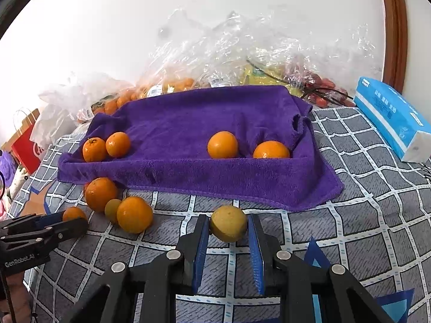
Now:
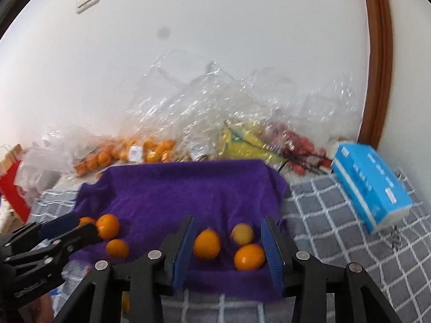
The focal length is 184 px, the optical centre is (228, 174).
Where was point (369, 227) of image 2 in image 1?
[398, 153]
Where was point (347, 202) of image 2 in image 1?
[373, 128]
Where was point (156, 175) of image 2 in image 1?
[175, 103]
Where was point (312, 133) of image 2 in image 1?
[332, 74]
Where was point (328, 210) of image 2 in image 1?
[353, 133]
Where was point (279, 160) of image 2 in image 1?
[300, 92]
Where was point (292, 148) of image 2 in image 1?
[313, 82]
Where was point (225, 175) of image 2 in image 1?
[246, 99]
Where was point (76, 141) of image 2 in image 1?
[96, 82]
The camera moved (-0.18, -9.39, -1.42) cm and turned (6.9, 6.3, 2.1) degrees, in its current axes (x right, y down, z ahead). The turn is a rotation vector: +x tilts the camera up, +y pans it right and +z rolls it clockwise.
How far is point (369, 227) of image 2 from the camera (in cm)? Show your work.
In image 1: (398, 153)
Lens distortion: too large to triangulate
Estimated depth ~ 20.4 cm
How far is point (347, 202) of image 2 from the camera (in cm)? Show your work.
In image 1: (373, 128)
Lens distortion: too large to triangulate
Estimated depth ~ 24.6 cm
